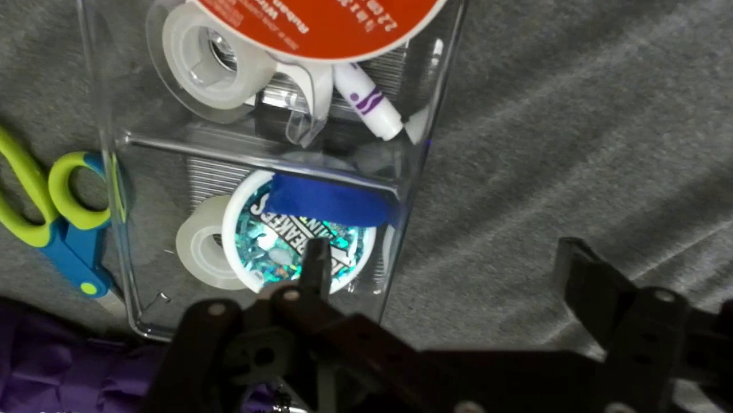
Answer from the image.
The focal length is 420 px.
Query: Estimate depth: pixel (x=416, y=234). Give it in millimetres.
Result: About 239 mm
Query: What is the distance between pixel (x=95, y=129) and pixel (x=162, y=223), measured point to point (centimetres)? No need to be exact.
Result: About 6 cm
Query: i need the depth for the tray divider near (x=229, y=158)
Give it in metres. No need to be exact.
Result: About 0.19 m
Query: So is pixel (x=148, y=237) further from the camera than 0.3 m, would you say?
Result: No
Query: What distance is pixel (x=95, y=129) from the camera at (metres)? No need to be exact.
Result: About 0.22 m
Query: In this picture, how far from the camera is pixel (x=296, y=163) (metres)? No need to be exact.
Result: About 0.18 m
